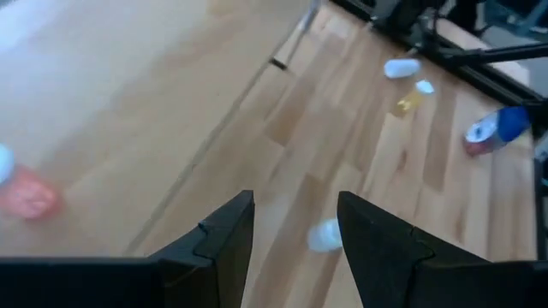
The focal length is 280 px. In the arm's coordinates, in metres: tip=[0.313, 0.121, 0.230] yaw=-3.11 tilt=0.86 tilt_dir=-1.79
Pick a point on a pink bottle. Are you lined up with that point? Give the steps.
Pink bottle: at (26, 194)
Spot straight below the gripper: (228, 267)
Error right in the picture ≈ -0.141 m
Error up in the picture ≈ 0.022 m
Picture right, in the arm's axes = (cos(yaw), sin(yaw)) = (cos(-3.11), sin(-3.11)) = (-1.000, -0.032)
Picture up, in the arm's axes = (-sin(yaw), cos(yaw)) = (0.032, -1.000)
Move = error right × picture right + error up × picture up = -0.141 × (-1.000, -0.032) + 0.022 × (0.032, -1.000) = (0.142, -0.017) m
New position = tip + move = (0.313, 0.121) + (0.142, -0.017) = (0.455, 0.104) m
Length of the move = √(0.142² + (-0.017)²) = 0.143 m
Lined up (within 0.02 m)? 0.143 ≥ 0.02, so no
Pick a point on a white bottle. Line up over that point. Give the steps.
White bottle: at (325, 235)
Spot straight below the gripper: (228, 267)
Error right in the picture ≈ 0.104 m
Error up in the picture ≈ 0.032 m
Picture right, in the arm's axes = (cos(yaw), sin(yaw)) = (cos(-3.11), sin(-3.11)) = (-1.000, -0.032)
Picture up, in the arm's axes = (-sin(yaw), cos(yaw)) = (0.032, -1.000)
Move = error right × picture right + error up × picture up = 0.104 × (-1.000, -0.032) + 0.032 × (0.032, -1.000) = (-0.103, -0.035) m
New position = tip + move = (0.313, 0.121) + (-0.103, -0.035) = (0.210, 0.086) m
Length of the move = √((-0.103)² + (-0.035)²) = 0.109 m
Lined up before the move (within 0.02 m)? 0.109 ≥ 0.02, so no
